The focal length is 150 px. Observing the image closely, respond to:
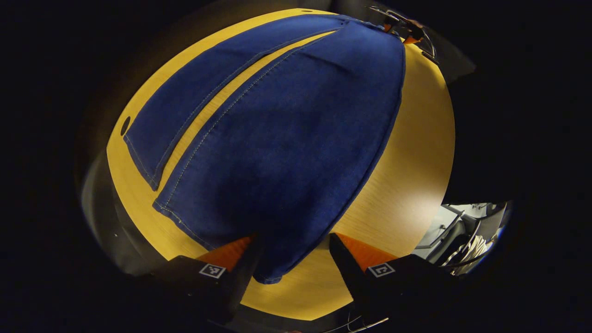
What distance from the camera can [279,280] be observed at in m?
0.126

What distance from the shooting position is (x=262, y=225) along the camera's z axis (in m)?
0.133

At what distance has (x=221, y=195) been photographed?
0.443ft

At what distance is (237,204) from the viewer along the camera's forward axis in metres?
0.135

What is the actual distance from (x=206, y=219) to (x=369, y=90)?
262 mm

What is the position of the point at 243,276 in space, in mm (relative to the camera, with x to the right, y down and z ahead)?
(-34, 81, 69)

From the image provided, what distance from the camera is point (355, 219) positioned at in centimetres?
13.8

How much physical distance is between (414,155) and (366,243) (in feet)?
0.452

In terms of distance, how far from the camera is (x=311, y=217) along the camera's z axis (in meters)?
0.133

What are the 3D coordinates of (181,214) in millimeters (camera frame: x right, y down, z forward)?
(-134, 61, 128)

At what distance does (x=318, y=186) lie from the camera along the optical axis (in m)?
0.137

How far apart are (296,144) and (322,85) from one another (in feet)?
0.299

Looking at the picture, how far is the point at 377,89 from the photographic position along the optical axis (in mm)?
150

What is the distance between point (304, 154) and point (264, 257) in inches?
5.08
